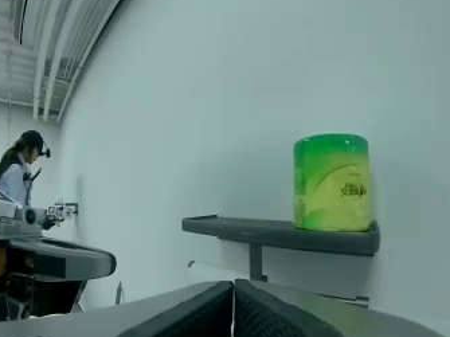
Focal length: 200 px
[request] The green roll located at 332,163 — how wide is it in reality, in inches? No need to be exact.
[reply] around 3 inches
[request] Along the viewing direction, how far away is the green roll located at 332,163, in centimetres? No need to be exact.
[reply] around 21 centimetres
